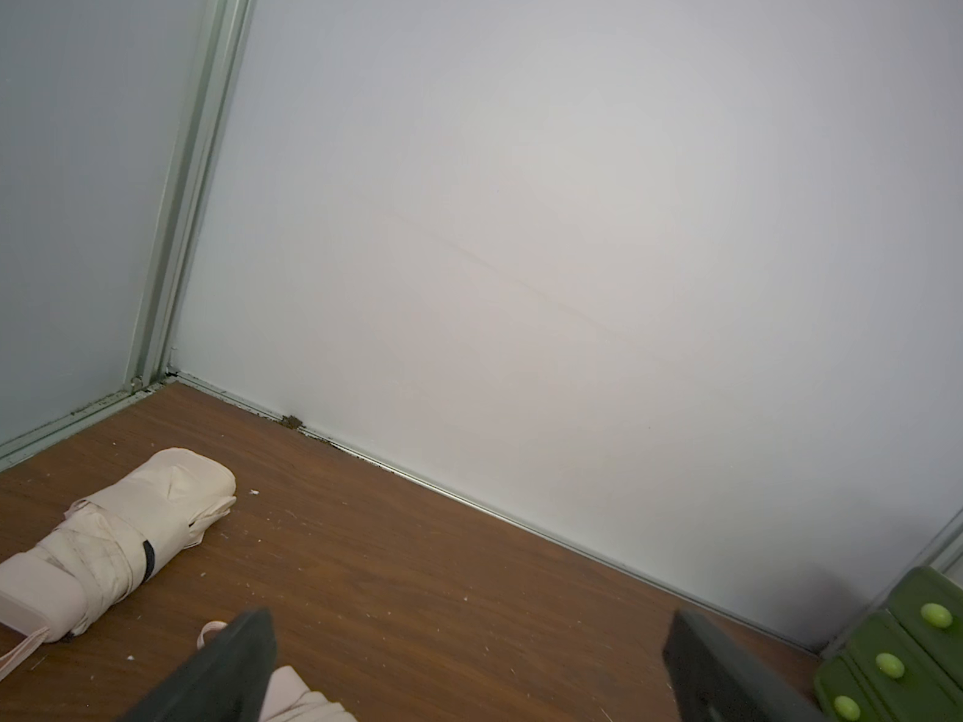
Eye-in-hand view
* **the strap near 27,647 relative offset (hand frame) (millimetres):** 228 left, 122 down, 72 forward
